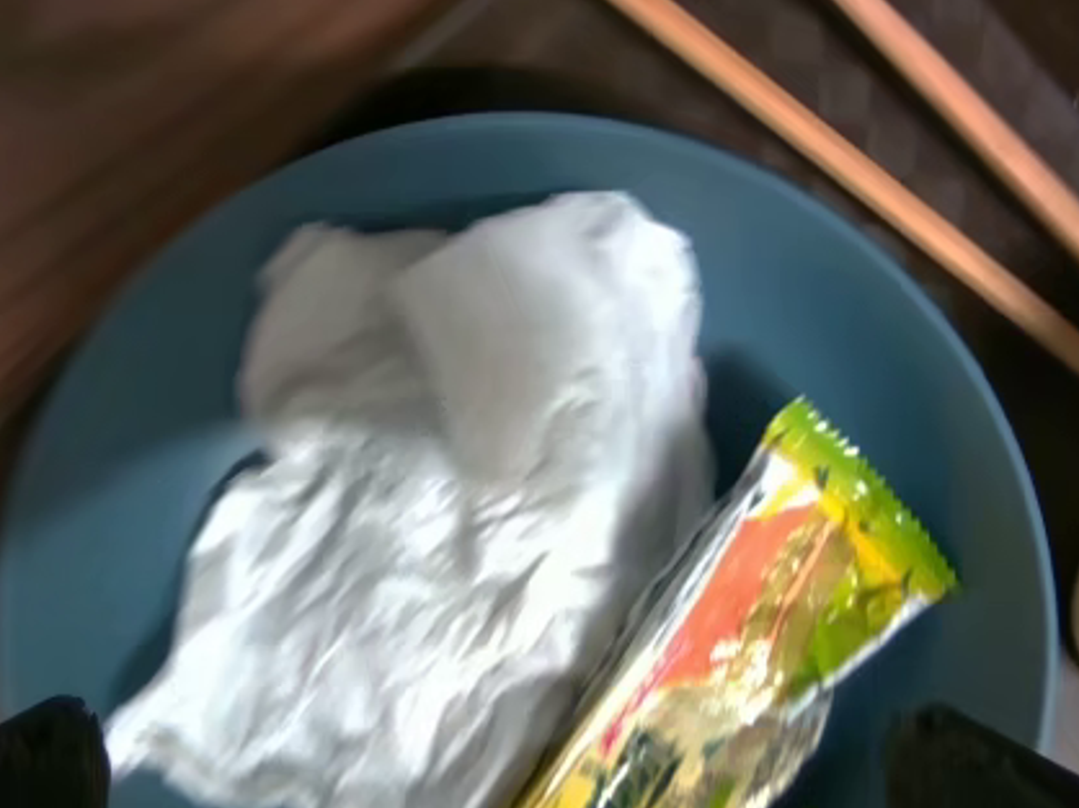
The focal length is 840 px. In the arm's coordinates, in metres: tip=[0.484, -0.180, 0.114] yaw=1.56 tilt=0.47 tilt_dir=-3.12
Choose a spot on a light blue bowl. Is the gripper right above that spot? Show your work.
Light blue bowl: pixel (824, 329)
Where the gripper would land: (496, 611)
Gap right in the picture ≈ 0.067 m
Gap up in the picture ≈ 0.060 m
Picture right, in the arm's axes = (cos(yaw), sin(yaw)) = (cos(1.56), sin(1.56)) = (0.011, 1.000)
Picture up, in the arm's axes = (-sin(yaw), cos(yaw)) = (-1.000, 0.011)
Move = gap right * picture right + gap up * picture up = 0.067 * (0.011, 1.000) + 0.060 * (-1.000, 0.011) = (-0.059, 0.068) m
New position = tip + move = (0.484, -0.180) + (-0.059, 0.068) = (0.425, -0.112) m
Distance to move = sqrt((-0.059)^2 + 0.068^2) = 0.090 m
Lined up (within 0.02 m)? 0.090 >= 0.02, so no
